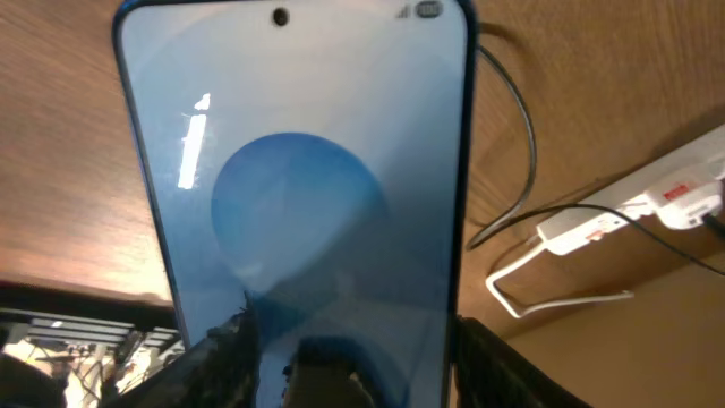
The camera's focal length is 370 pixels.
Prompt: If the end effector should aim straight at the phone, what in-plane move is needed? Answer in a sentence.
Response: Move 1.2 cm to the left and 5.9 cm up to align with the phone.

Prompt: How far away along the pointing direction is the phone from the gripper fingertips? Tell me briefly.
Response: Roughly 0.6 cm.

